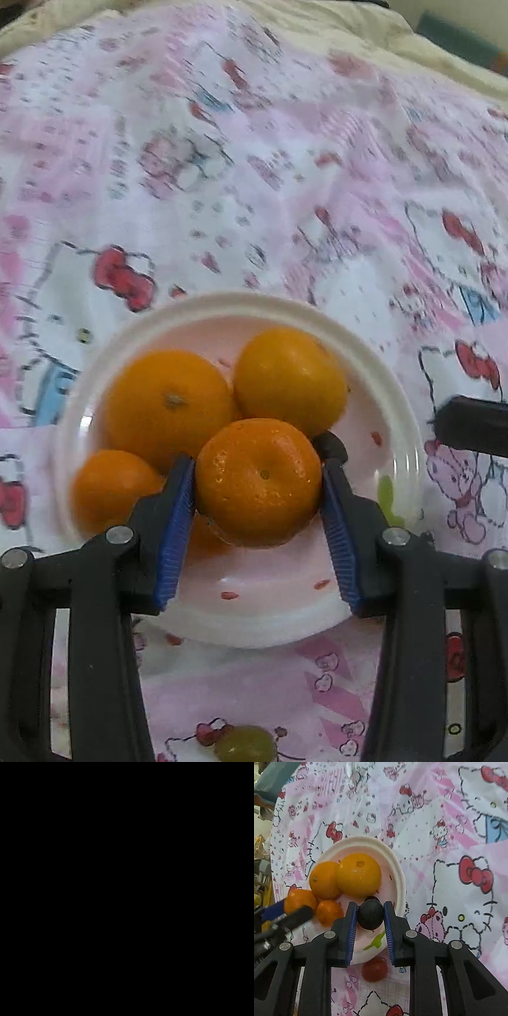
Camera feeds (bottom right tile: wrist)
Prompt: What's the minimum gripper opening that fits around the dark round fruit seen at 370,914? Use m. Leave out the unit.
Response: 0.024

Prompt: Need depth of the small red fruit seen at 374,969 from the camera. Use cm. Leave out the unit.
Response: 15.5

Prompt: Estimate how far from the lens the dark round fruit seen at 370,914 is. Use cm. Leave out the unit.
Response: 11.0

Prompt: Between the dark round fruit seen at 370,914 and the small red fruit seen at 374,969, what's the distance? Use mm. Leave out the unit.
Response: 100

